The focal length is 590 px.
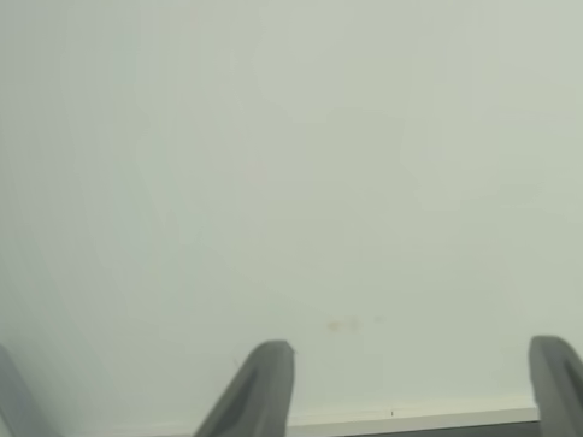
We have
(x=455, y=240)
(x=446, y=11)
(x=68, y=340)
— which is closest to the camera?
(x=446, y=11)

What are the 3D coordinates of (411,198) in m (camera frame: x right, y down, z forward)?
(0.122, -0.022, 0.600)

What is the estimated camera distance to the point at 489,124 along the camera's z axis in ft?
1.838

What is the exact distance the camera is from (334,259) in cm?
64.0

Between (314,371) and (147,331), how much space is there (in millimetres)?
195

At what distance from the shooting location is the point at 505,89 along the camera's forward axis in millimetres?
546

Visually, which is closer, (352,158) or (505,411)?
(352,158)

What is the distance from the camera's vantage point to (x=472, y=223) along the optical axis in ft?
1.977

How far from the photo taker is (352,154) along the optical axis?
0.590m

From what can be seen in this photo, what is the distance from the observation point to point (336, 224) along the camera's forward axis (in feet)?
2.042

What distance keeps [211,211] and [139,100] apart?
0.391 feet

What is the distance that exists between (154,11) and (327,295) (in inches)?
12.35

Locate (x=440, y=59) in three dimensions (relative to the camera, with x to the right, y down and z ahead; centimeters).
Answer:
(13.5, -14.5, 54.3)

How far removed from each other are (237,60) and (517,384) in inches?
19.16

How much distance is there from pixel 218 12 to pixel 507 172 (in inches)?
11.86

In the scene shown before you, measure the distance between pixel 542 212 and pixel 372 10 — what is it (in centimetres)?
25.9

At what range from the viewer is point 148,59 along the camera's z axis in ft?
1.893

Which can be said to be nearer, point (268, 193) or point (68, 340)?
point (268, 193)

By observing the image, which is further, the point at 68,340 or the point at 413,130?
the point at 68,340

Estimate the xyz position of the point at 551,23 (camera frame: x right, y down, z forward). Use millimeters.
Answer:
(230, -177, 517)

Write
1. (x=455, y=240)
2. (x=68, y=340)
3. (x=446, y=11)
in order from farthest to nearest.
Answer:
(x=68, y=340) → (x=455, y=240) → (x=446, y=11)

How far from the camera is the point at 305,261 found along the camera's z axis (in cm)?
64.5

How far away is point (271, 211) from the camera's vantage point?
0.624 m
